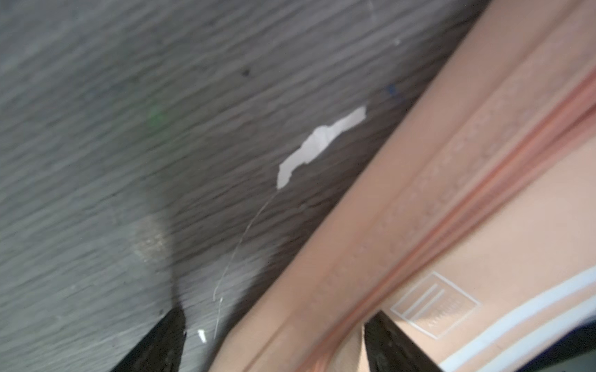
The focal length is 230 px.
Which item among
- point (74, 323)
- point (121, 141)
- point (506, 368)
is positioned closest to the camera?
point (121, 141)

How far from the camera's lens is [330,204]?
79 millimetres

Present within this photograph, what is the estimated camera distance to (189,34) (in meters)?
0.053

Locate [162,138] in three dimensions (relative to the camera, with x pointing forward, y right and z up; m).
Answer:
(0.060, -0.037, 0.012)

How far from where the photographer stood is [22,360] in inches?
3.32

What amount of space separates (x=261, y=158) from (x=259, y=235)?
26 millimetres

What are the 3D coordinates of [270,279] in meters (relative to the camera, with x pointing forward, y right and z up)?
(0.088, -0.011, -0.033)

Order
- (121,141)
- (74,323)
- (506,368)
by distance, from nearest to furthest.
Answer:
1. (121,141)
2. (74,323)
3. (506,368)

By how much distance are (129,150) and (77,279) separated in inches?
1.97

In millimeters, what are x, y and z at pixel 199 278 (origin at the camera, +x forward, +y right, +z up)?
(81, -36, -31)

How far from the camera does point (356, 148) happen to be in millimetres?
72

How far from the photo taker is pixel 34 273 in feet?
0.229

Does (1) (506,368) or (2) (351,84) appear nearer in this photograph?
(2) (351,84)

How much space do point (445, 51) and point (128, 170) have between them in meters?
0.091

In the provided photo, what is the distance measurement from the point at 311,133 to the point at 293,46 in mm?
21

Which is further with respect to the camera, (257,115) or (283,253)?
(283,253)

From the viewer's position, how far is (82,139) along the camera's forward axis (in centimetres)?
5.7

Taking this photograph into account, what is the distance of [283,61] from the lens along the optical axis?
5.8 centimetres

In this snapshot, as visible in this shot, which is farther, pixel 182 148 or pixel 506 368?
pixel 506 368

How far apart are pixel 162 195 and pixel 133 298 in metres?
0.043

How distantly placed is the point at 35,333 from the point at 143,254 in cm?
5.7

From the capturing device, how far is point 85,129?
0.185ft

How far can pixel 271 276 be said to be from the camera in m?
0.088
